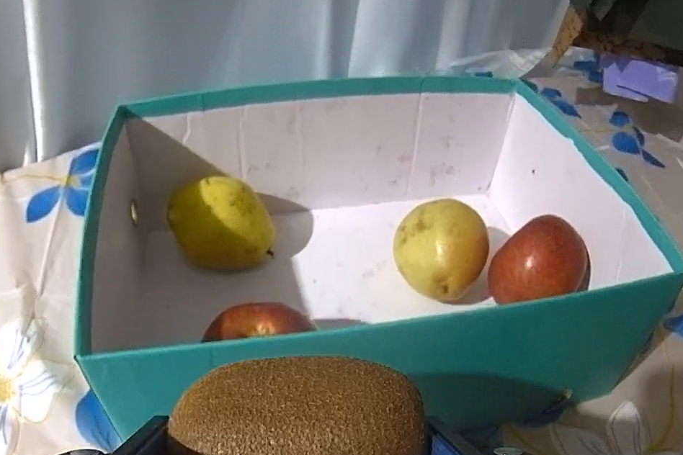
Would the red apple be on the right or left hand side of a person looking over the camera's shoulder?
Right.
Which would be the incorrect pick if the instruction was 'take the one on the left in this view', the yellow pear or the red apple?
The red apple.
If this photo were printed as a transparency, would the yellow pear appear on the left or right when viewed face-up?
Left.
